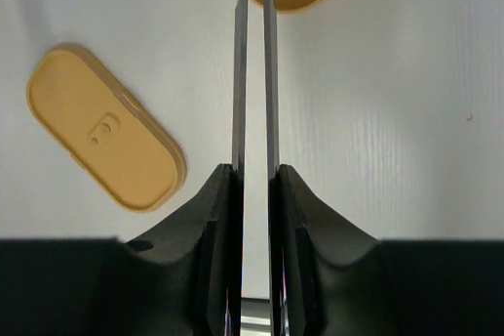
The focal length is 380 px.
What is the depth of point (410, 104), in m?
0.31
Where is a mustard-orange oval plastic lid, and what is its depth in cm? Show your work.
Position in the image: (75, 98)
Edges: (40, 62), (169, 196)
Apparent size = √((169 - 40)² + (196 - 62)²) = 186 px
Real size ≈ 18.4 cm
Depth = focal length · real size / apparent size = 380 · 18.4 / 186 = 37.6 cm
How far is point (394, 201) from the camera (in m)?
0.34
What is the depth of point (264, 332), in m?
0.42
